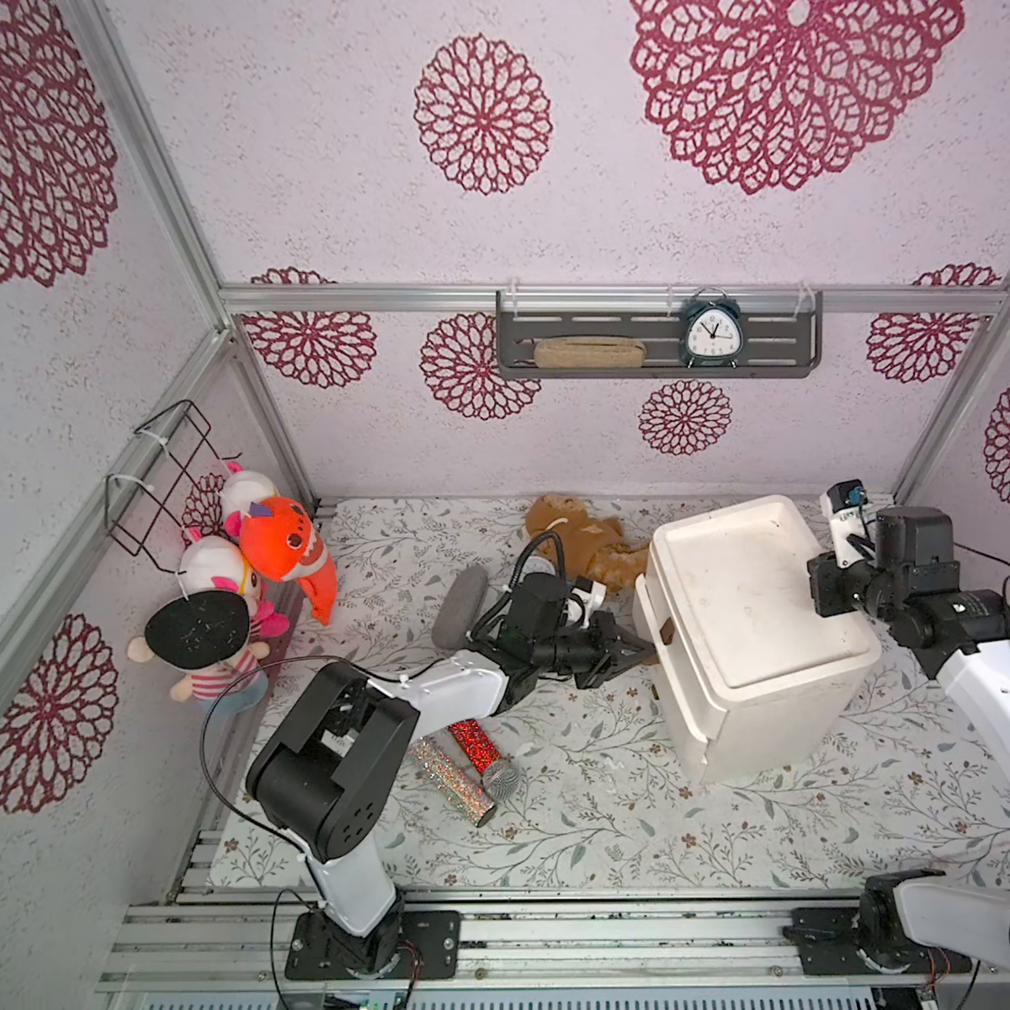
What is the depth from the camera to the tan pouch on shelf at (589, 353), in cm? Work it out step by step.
Real size ~ 16.6 cm
Edge pixels: (532, 353), (646, 353)
Size in pixels = 646 - 532 = 114 px
Focal length ~ 630 px
Depth = focal length * real size / size in pixels = 630 * 16.6 / 114 = 91.7 cm
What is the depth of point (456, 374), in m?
1.07
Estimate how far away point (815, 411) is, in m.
1.14
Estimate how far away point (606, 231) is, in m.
0.89
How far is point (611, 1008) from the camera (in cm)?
72.1
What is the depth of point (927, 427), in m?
1.14
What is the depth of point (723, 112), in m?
0.78
